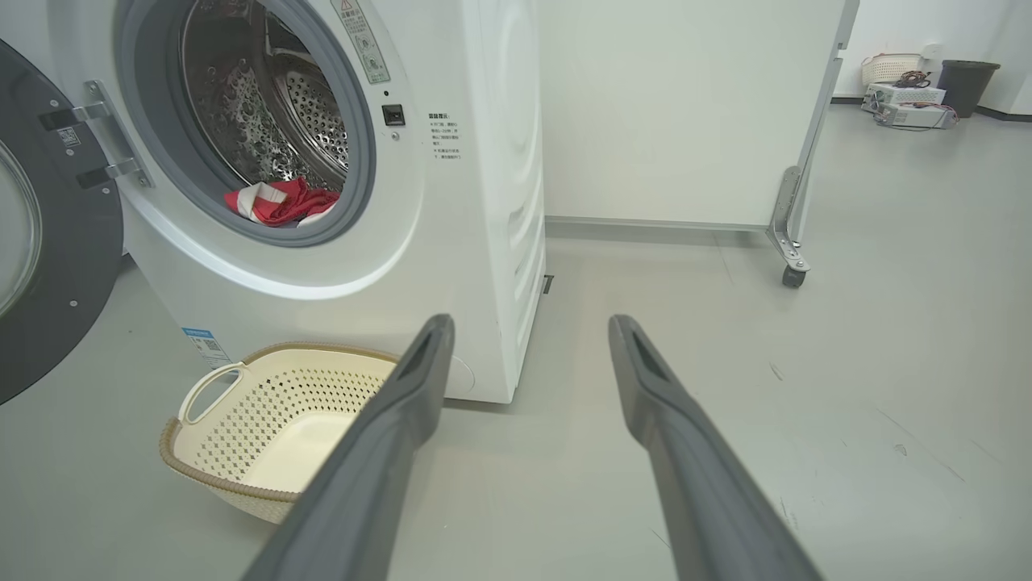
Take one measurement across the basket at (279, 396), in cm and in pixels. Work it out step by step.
True span ≈ 24.3 cm
Edge pixels: (211, 489), (318, 344)
Span in pixels = √((318 − 211)² + (489 − 344)²) = 180 px
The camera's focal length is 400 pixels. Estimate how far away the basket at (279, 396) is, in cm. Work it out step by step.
Distance = focal length × true span / span in pixels = 400 × 24.3 / 180 = 54.0 cm
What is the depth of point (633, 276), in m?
0.996
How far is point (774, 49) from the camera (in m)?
0.768
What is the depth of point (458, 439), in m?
0.634
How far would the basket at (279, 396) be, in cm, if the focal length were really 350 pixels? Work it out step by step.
Distance = focal length × true span / span in pixels = 350 × 24.3 / 180 = 47.2 cm
